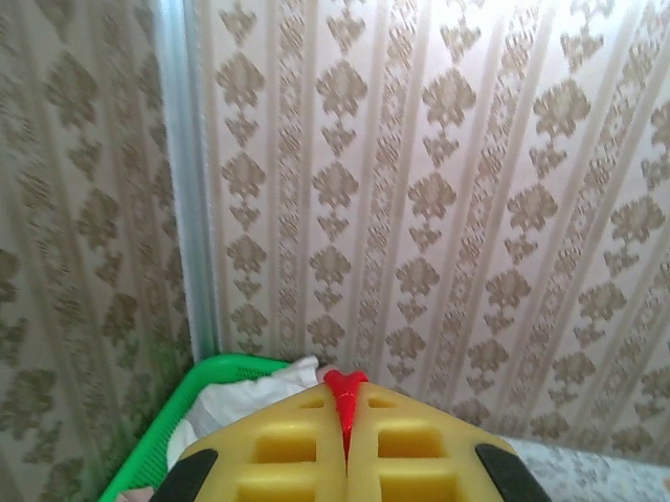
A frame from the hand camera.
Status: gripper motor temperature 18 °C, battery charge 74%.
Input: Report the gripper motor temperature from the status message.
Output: 18 °C
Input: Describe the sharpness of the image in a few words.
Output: Slightly soft and grainy
Input: Judging from the image, how far is the point at (344, 389) from the surface at (563, 111), in mm? Answer in a sentence.
Output: The 3D distance between the point at (344, 389) and the surface at (563, 111) comes to 556 millimetres.
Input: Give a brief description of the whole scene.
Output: A yellow gripper with two slotted fingers reaches up from the bottom of the view, with something bright red at its tip. Behind it, a green basket holding white fabric sits in a corner. The walls are covered in striped, floral-patterned wallpaper in beige and brown, with a pale vertical strip at the corner.
